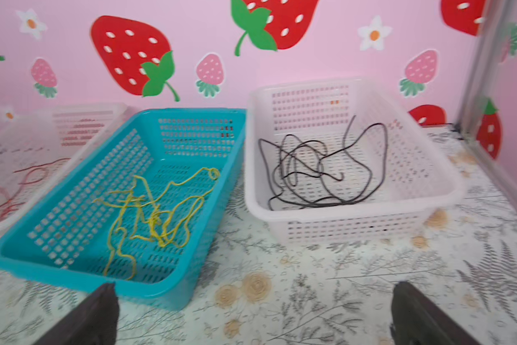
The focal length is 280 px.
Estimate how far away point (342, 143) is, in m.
0.582
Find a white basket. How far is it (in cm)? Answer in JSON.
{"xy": [311, 110], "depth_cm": 61.8}
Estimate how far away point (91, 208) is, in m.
0.463
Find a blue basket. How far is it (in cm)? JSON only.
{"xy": [52, 249], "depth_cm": 40.0}
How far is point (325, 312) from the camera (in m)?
0.337
